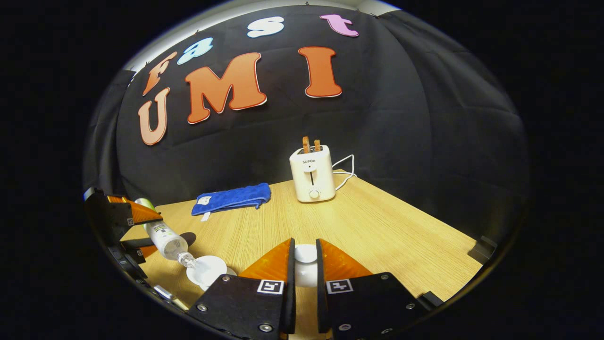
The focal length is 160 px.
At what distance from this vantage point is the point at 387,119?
1.870ft

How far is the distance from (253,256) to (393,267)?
262 millimetres

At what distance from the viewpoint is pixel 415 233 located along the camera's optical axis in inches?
8.46

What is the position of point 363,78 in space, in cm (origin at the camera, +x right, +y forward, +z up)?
(29.2, 55.4, 52.0)

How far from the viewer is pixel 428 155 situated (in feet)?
1.571

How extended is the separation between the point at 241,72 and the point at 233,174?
0.530 metres

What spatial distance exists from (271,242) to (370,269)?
0.219 metres

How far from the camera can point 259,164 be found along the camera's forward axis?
2.127 feet

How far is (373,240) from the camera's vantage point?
0.242 m

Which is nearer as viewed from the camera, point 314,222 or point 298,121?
point 314,222

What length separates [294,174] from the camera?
459 mm

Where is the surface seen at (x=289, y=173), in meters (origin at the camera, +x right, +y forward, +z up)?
(-0.063, 0.690, 0.001)

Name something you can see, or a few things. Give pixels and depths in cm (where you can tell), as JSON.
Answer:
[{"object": "cream toaster", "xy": [311, 174], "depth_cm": 43.7}, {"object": "wooden table", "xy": [387, 236], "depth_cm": 24.0}, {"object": "white teacup lid", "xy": [306, 267]}, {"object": "folded blue towel", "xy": [231, 198], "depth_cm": 53.4}, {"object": "tilted bottle", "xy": [165, 238]}]

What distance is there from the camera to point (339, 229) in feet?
1.006

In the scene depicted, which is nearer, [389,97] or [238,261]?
[238,261]

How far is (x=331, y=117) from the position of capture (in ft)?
2.052

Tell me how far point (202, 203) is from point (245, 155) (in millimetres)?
303

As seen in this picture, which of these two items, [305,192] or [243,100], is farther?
[243,100]
